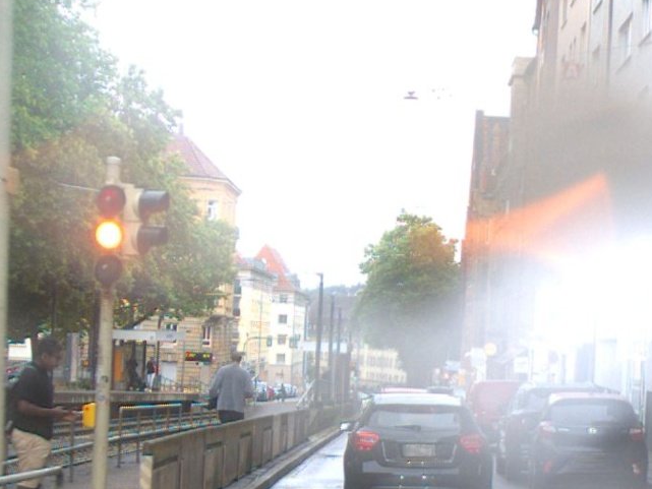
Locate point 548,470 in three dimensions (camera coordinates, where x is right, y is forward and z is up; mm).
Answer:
(3225, 23501, -3111)

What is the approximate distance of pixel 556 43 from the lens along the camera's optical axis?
2779 inches

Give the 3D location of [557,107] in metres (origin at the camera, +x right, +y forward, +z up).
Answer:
(9.66, 68.44, 5.46)

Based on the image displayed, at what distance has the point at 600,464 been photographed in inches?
918

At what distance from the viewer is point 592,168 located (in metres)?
56.6

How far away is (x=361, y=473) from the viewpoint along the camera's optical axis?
1837 centimetres

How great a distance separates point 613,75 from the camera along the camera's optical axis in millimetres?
52826

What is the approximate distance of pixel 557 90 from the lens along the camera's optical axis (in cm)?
6794

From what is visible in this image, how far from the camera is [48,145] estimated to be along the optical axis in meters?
59.0

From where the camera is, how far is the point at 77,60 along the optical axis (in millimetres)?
66136

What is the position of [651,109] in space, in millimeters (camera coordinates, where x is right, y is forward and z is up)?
(8812, 44247, 3499)

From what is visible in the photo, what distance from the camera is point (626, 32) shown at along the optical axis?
5209cm

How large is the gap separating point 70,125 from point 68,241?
16.4 ft
